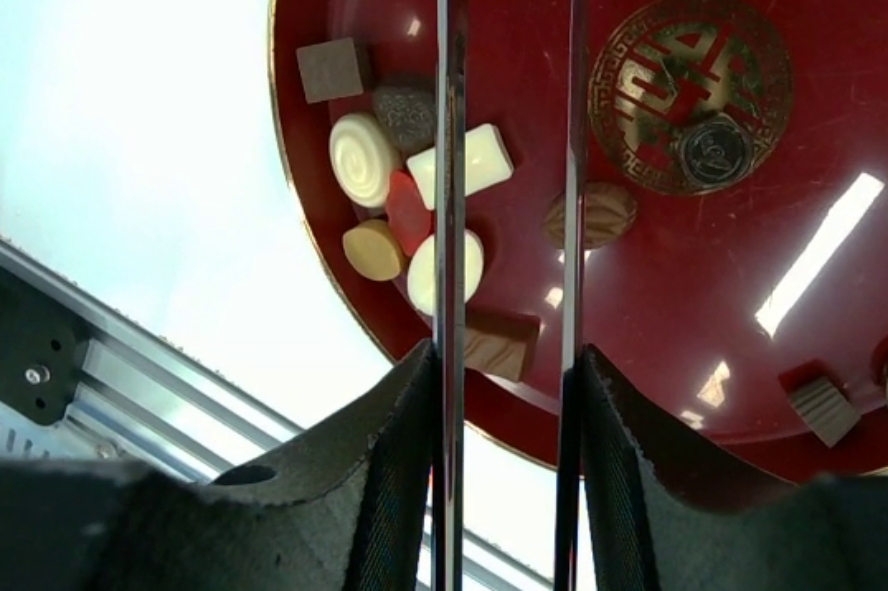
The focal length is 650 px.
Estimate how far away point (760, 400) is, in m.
0.257
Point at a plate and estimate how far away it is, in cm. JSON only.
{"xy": [859, 25], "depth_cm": 21.0}
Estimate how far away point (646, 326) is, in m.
0.258
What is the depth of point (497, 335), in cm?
25.9
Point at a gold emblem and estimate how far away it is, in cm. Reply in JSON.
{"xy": [694, 58], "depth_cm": 22.4}
